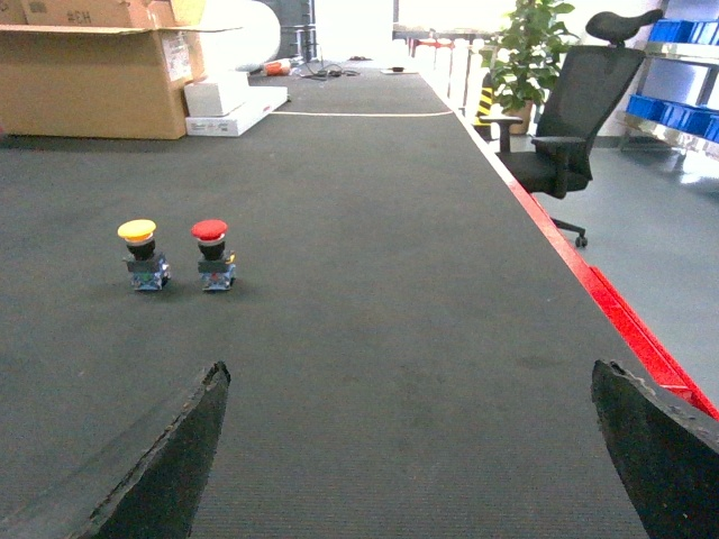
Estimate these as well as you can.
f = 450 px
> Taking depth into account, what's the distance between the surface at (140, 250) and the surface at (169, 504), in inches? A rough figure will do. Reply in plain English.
The 3D distance between the surface at (140, 250) and the surface at (169, 504) comes to 19 inches.
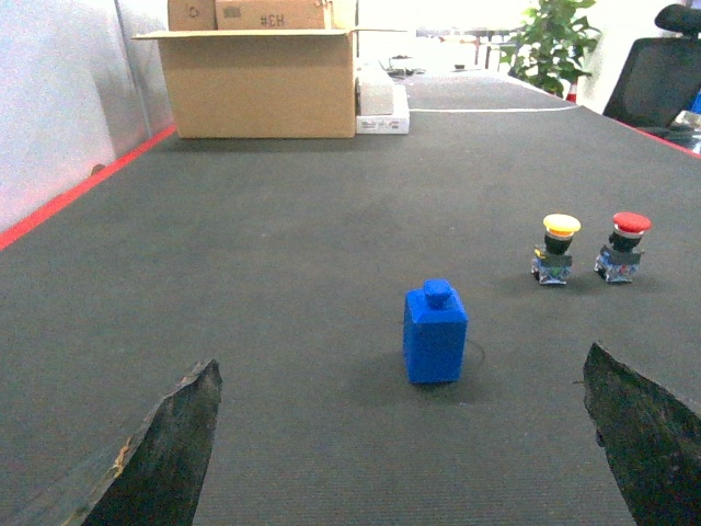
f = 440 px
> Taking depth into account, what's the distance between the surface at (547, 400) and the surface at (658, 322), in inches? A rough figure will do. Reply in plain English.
The 3D distance between the surface at (547, 400) and the surface at (658, 322) comes to 7 inches.
